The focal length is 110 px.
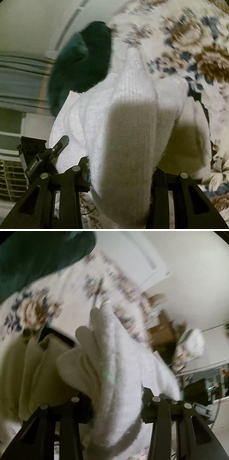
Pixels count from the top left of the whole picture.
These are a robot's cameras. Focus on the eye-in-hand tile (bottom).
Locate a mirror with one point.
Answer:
(219, 382)

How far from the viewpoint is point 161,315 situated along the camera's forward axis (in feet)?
5.534

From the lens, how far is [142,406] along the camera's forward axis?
7.1 cm

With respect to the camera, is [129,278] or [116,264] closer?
[116,264]

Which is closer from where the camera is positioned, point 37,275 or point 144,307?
point 37,275

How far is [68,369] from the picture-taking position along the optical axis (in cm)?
10.1

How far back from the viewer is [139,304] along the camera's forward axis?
101.3 cm

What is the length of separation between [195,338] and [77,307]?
178.5 cm

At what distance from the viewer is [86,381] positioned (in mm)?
87

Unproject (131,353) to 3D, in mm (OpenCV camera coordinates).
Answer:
(14, 6, 88)

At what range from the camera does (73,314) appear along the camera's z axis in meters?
0.381

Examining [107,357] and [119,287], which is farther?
[119,287]

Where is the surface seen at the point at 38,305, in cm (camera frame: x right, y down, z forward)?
(-24.5, -13.4, 26.9)

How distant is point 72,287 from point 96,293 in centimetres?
15.8

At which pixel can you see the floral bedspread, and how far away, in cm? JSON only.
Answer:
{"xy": [31, 313], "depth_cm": 24.5}

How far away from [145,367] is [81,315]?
34.0 cm

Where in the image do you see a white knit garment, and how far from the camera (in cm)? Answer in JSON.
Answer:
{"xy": [113, 364], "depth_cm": 7.6}

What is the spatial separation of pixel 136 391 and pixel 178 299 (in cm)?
187.3

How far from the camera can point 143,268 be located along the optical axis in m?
0.995

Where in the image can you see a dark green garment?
(31,260)

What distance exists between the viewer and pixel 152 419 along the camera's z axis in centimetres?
6.1
